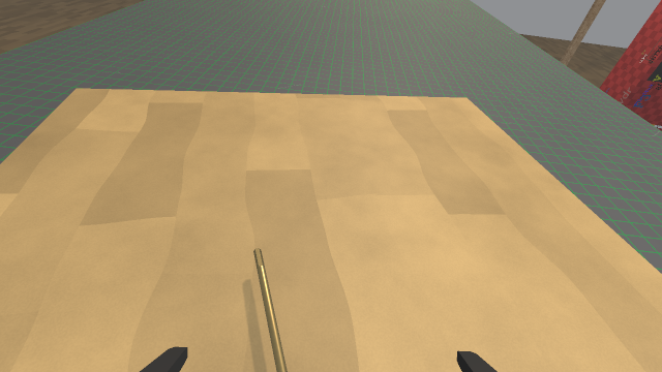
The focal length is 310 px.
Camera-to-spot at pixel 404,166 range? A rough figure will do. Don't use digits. twenty-two centimetres
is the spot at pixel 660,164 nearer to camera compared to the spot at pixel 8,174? no
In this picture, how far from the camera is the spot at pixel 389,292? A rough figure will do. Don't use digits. fifteen centimetres
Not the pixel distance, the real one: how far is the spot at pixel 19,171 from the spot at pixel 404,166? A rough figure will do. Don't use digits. twenty-four centimetres
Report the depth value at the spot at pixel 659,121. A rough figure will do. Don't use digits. ninety-seven centimetres
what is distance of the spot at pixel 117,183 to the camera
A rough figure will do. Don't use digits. eighteen centimetres
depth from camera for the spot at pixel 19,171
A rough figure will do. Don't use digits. eighteen centimetres
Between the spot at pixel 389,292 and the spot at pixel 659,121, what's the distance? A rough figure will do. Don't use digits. one hundred thirty-three centimetres
